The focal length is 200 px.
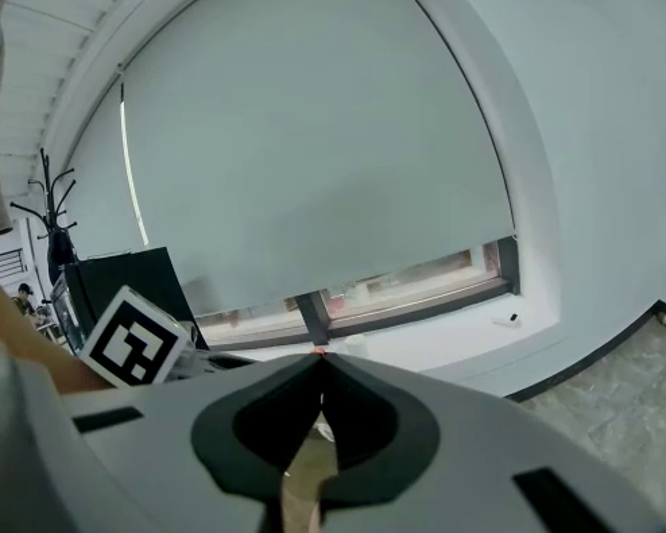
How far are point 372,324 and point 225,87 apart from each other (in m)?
1.258

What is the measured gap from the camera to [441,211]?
64.5 centimetres

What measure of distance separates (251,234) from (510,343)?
1.028 metres

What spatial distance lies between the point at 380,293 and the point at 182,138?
4.167 feet

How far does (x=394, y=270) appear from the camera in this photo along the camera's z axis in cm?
72.8

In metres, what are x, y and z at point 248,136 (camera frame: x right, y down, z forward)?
(-0.334, -0.513, 0.687)

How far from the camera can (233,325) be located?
126.5 cm

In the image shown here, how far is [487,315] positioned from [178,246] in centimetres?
145.4

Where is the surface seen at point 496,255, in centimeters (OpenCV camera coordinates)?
(76.1, -4.3, 80.3)

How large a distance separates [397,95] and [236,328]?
149.5cm

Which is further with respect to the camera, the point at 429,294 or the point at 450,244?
the point at 429,294

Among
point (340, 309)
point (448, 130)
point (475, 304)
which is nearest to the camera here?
point (448, 130)

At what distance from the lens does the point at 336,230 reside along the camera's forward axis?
728 millimetres

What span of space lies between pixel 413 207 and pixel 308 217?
14.85 inches

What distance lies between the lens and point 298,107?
0.627 meters

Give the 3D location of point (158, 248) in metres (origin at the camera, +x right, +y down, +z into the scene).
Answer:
(-0.665, -0.061, 0.631)

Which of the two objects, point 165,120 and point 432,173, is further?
point 165,120

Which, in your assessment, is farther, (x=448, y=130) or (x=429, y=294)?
(x=429, y=294)

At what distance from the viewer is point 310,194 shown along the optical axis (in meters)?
0.710

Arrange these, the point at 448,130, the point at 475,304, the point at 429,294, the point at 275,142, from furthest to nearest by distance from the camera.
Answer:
the point at 429,294, the point at 475,304, the point at 275,142, the point at 448,130

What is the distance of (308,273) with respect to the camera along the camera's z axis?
793 millimetres

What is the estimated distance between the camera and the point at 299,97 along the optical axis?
61.6 centimetres

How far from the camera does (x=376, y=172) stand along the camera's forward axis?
0.650 metres
